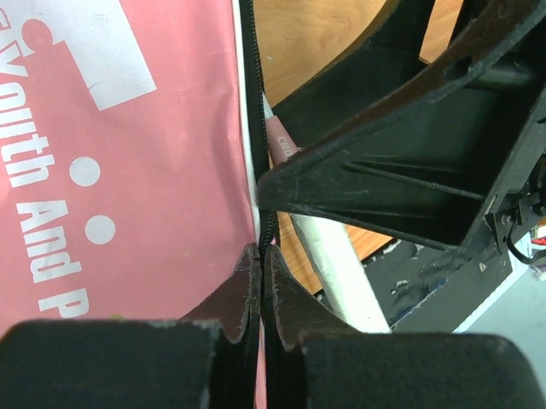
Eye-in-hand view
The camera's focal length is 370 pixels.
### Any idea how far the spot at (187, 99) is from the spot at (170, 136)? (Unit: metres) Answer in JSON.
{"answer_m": 0.022}

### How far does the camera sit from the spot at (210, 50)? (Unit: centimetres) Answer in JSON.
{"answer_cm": 18.7}

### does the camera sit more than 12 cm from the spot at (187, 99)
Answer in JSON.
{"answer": true}

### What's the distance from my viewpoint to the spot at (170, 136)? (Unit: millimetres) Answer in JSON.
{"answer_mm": 194}

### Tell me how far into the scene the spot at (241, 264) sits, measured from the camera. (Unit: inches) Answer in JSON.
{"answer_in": 4.6}

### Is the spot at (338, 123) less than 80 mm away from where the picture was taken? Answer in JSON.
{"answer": false}

